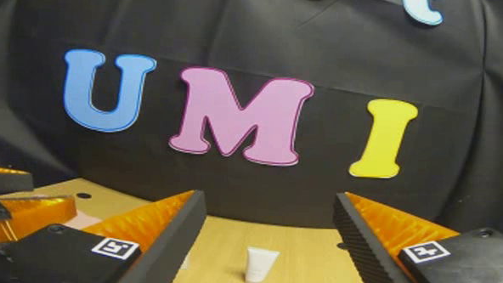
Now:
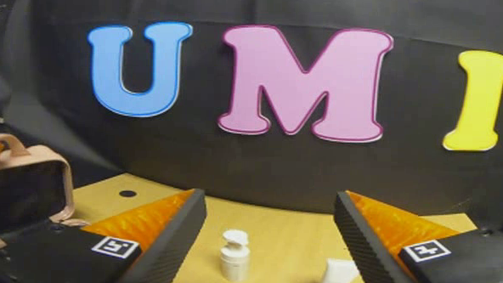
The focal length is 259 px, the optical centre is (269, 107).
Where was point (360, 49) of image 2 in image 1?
[286, 95]
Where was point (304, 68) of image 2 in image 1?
[241, 106]
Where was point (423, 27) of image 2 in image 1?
[342, 78]
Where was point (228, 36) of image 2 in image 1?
[184, 73]
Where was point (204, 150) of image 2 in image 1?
[153, 162]
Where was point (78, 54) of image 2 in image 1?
[53, 70]
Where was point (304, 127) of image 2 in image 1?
[237, 151]
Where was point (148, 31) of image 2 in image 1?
[119, 60]
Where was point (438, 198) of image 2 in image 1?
hidden
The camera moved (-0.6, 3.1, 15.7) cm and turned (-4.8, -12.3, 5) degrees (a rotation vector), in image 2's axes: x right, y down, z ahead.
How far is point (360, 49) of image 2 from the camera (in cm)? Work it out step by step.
Same point in image 1: (286, 95)
Lens distortion: too large to triangulate
Depth by eye ~ 51.2 cm
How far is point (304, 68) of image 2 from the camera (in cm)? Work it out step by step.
Same point in image 1: (241, 106)
Lens distortion: too large to triangulate
Depth by eye ~ 54.6 cm
